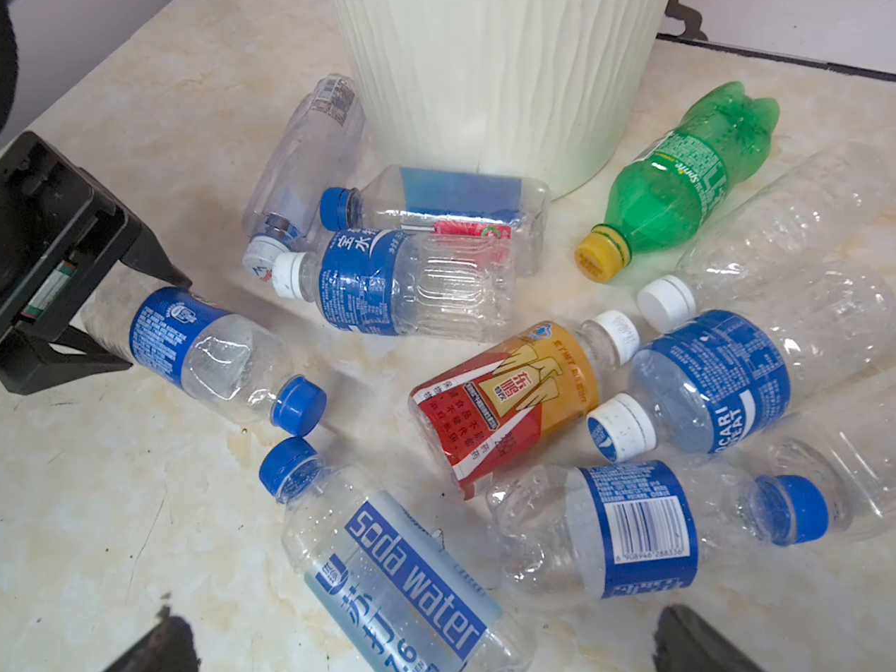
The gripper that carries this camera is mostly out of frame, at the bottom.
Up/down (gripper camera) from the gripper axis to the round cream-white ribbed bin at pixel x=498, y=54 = Up.
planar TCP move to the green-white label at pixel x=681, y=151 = 167 mm right, then 65 mm up.
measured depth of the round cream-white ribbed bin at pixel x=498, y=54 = 264 mm.
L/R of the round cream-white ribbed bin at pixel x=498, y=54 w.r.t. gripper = Right.
